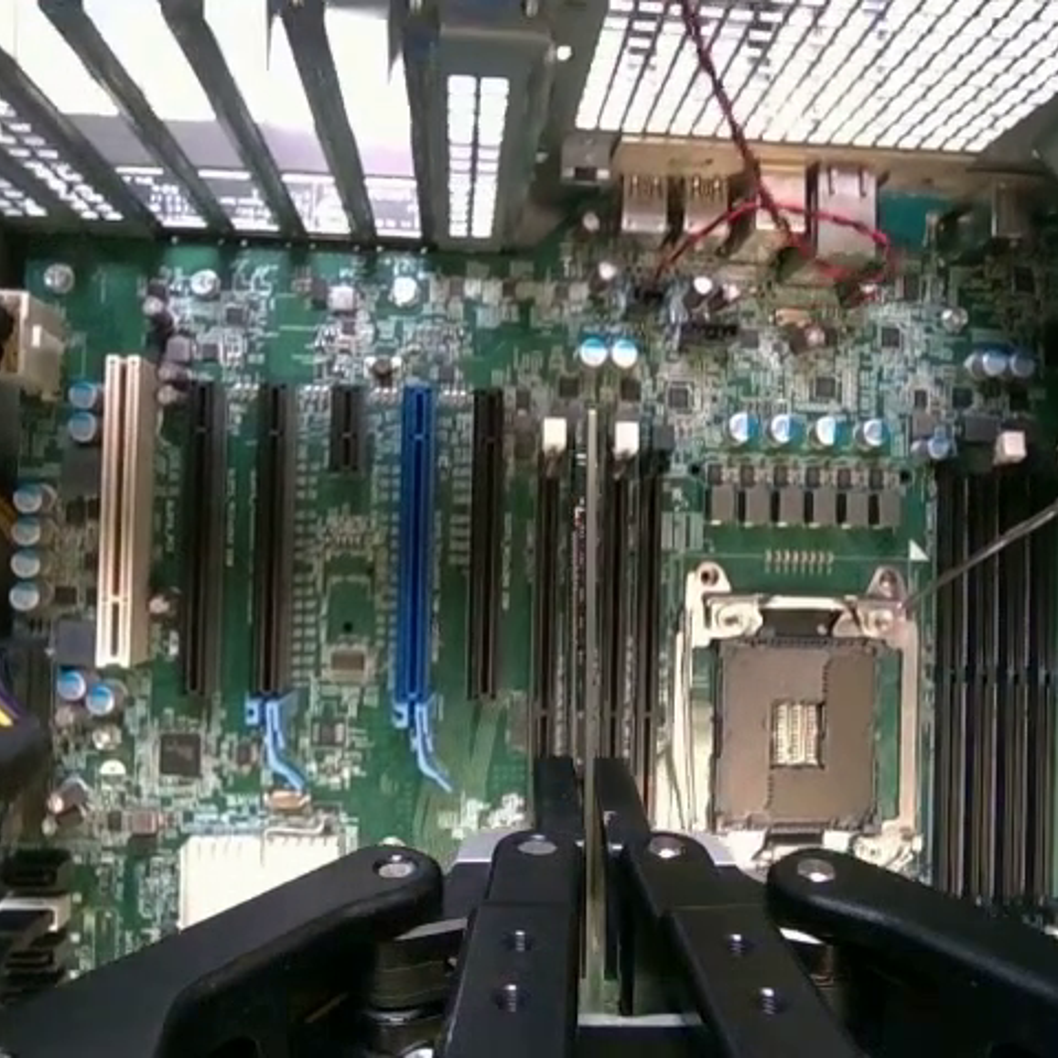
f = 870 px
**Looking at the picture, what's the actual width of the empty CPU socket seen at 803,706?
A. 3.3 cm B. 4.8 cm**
B. 4.8 cm

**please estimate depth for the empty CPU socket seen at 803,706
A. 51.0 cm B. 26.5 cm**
B. 26.5 cm

